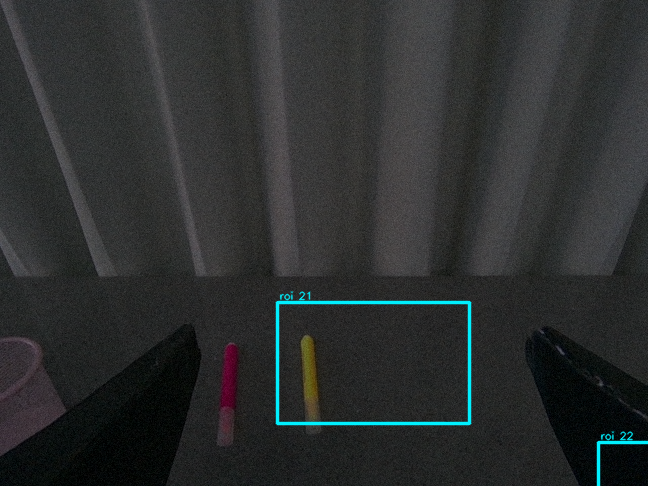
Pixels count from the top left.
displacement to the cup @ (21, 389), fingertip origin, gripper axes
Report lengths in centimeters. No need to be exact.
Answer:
left 26 centimetres / down 20 centimetres / forward 16 centimetres
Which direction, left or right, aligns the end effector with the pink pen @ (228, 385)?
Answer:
left
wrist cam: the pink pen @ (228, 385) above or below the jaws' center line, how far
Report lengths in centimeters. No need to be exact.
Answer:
down 28 centimetres
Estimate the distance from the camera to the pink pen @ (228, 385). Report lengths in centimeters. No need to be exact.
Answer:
44 centimetres
